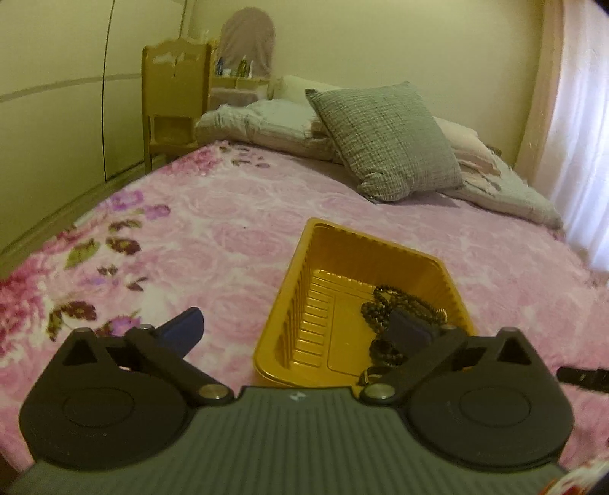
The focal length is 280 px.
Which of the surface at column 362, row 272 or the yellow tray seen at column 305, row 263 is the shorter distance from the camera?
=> yellow tray seen at column 305, row 263
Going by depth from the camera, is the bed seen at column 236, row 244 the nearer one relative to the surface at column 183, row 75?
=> yes
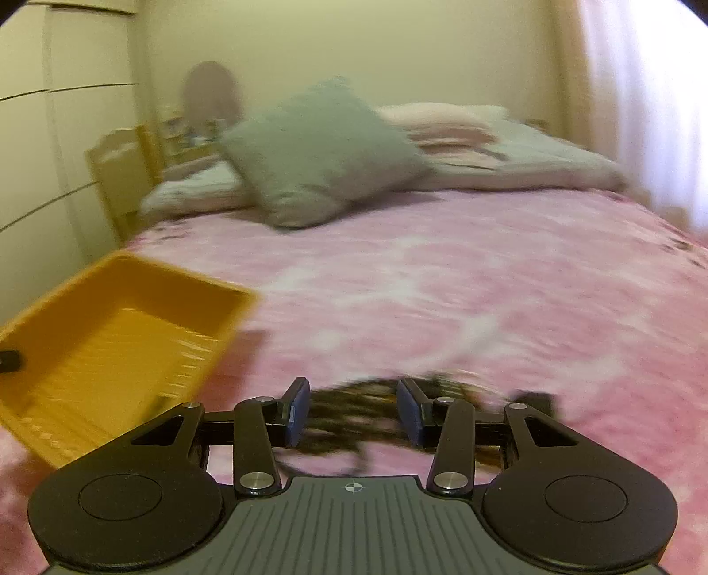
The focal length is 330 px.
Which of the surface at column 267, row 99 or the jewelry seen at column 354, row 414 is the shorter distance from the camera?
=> jewelry seen at column 354, row 414
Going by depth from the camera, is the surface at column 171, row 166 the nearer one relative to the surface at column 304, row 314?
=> no
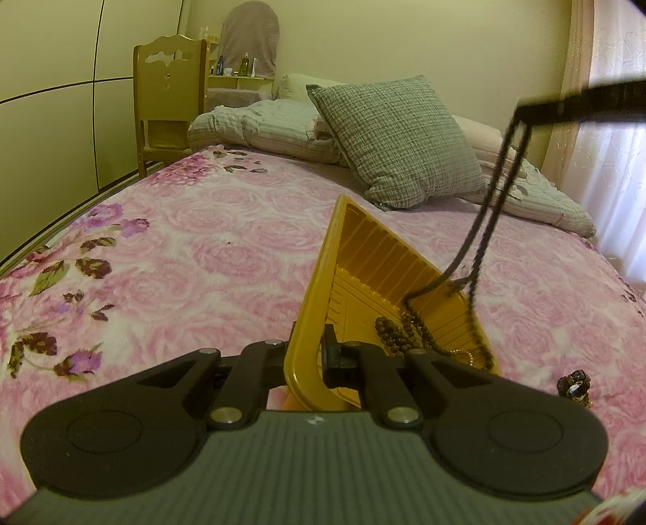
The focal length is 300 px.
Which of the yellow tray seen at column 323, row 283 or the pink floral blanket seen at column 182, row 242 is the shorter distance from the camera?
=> yellow tray
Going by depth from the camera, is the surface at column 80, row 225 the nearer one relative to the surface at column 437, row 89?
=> yes
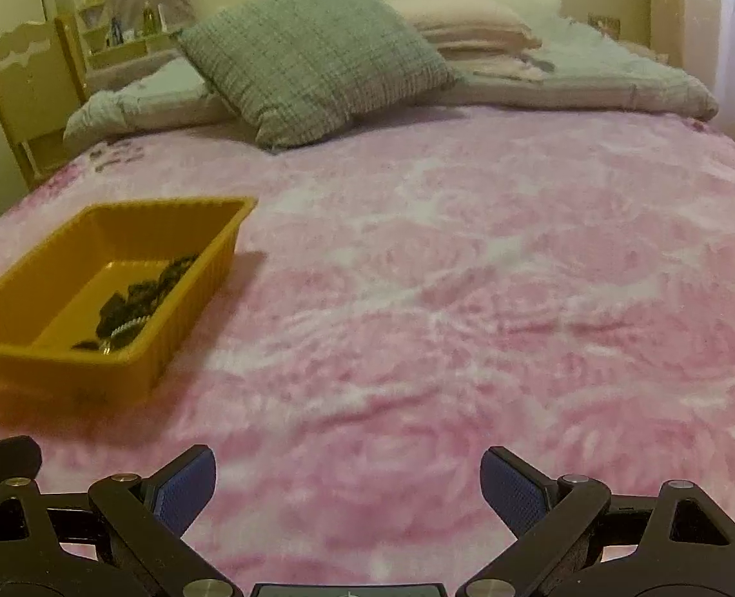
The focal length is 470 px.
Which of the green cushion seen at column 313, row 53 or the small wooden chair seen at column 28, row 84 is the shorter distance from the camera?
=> green cushion
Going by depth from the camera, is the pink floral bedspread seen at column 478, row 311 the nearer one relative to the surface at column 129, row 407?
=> no
